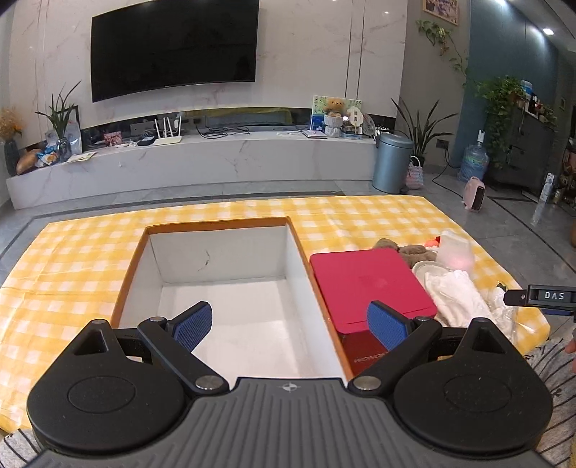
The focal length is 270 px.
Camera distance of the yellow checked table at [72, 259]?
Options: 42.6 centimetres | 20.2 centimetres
42.6 centimetres
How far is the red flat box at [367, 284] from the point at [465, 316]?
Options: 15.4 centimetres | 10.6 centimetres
15.4 centimetres
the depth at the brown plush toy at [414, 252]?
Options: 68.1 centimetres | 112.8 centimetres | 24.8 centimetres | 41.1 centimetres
41.1 centimetres
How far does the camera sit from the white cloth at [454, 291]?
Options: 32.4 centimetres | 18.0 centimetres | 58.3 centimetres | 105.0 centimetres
32.4 centimetres
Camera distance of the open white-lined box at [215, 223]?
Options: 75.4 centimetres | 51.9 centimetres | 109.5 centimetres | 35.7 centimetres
35.7 centimetres
